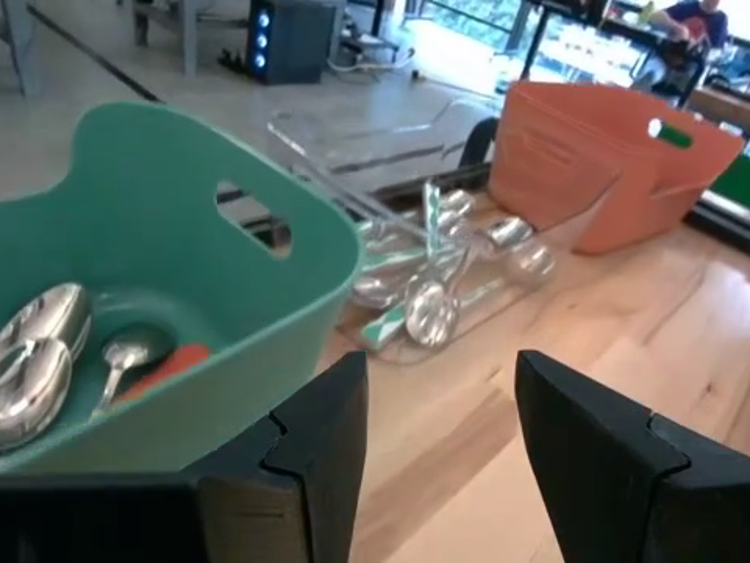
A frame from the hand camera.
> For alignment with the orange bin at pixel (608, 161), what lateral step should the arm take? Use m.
0.171 meters right.
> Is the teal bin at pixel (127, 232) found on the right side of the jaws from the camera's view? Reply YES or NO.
NO.
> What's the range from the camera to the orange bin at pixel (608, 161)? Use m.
Around 0.436 meters.
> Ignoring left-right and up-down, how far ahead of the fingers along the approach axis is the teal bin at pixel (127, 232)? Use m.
Around 0.182 meters.
